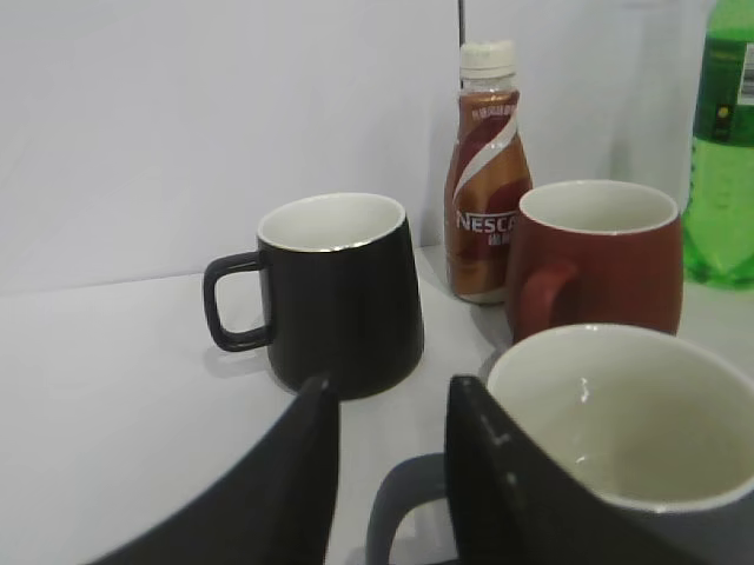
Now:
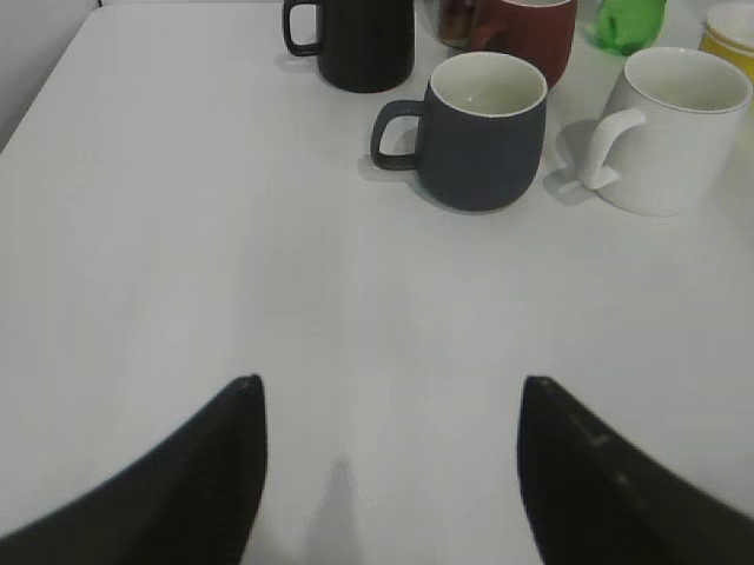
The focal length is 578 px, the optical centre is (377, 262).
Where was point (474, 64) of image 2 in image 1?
[561, 349]
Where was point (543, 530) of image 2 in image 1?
on the gripper
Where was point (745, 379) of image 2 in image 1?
out of view
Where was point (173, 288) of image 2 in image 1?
out of view
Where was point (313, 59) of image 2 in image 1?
[266, 348]
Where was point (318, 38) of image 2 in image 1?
[266, 320]
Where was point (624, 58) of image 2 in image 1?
[742, 292]
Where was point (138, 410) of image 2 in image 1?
out of view
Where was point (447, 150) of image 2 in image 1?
out of view
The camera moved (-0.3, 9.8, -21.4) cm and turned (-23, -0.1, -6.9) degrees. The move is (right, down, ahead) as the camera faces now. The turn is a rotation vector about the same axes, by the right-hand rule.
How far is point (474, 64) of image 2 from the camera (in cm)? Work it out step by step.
Same point in image 1: (561, 349)
Lens distortion: small
Corrected for the turn = (561, 349) rotated by (23, 0.1, 6.9) degrees = (567, 136)
Shift in x = 567 - 474 = 93 px
Pixels from centre = 567 - 377 = 190 px
Depth = (focal length · move right - pixels from centre · move ahead) / shift = (578 · (-0.3) - 190 · (-21.4)) / 93 = (-173.4 - (-4066)) / 93 = 3892.6 / 93 = 41.9 cm
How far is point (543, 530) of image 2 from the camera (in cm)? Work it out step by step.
Same point in image 1: it moves with the camera, so can't triangulate
Estimated depth ≈ 10.4 cm
